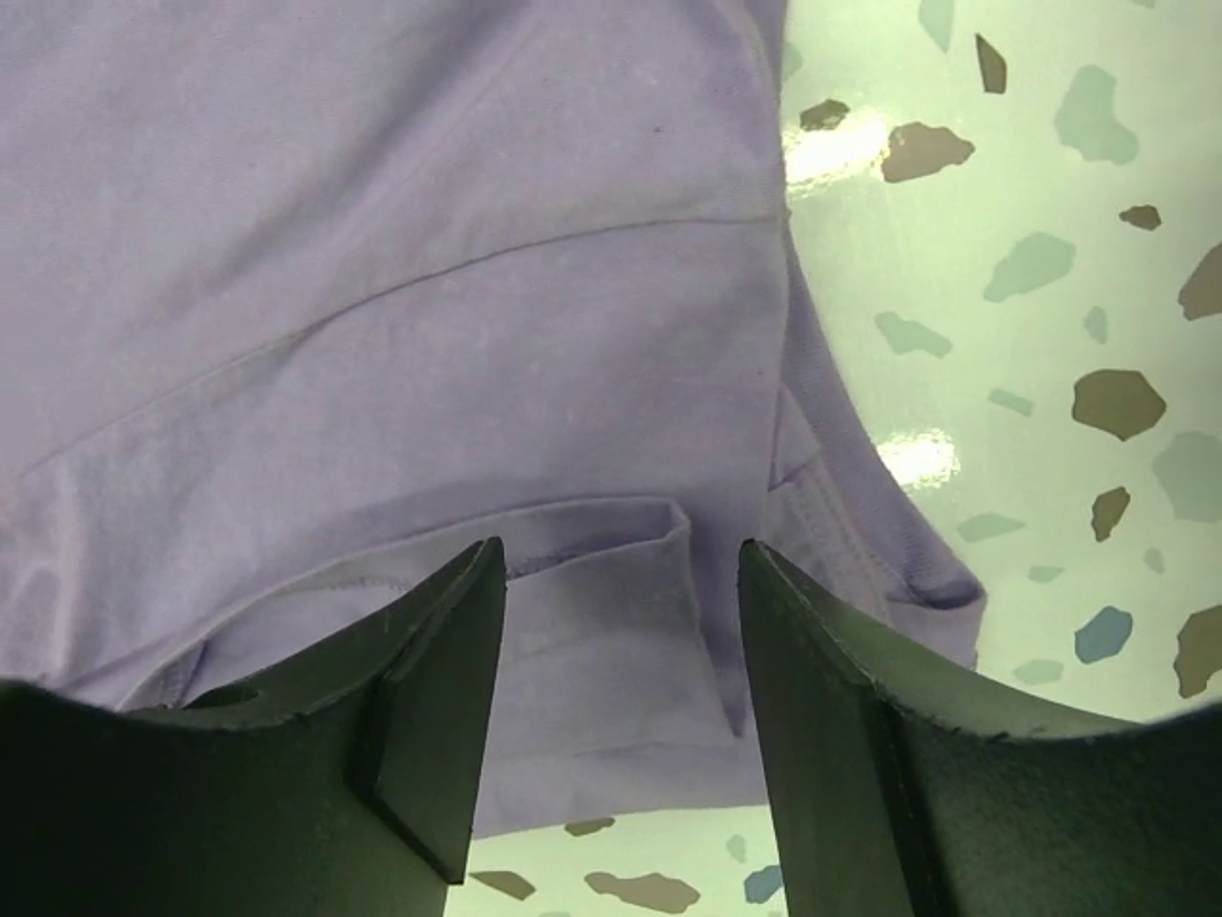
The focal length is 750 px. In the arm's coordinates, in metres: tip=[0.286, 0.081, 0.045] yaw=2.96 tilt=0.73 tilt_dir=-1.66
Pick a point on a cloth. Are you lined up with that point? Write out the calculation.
Cloth: pixel (379, 285)
Going straight down, the gripper lands at: (630, 526)
Offset right in the image ≈ -0.058 m
Offset up in the image ≈ 0.056 m
Image right, in the arm's axes = (cos(yaw), sin(yaw)) = (cos(2.96), sin(2.96)) = (-0.984, 0.181)
Image up, in the arm's axes = (-sin(yaw), cos(yaw)) = (-0.181, -0.984)
Move = offset right * image right + offset up * image up = -0.058 * (-0.984, 0.181) + 0.056 * (-0.181, -0.984) = (0.047, -0.066) m
Goal = tip + move = (0.286, 0.081) + (0.047, -0.066) = (0.333, 0.015) m
Distance to move = sqrt(0.047^2 + (-0.066)^2) = 0.081 m
Lined up (within 0.02 m)? 0.081 >= 0.02, so no
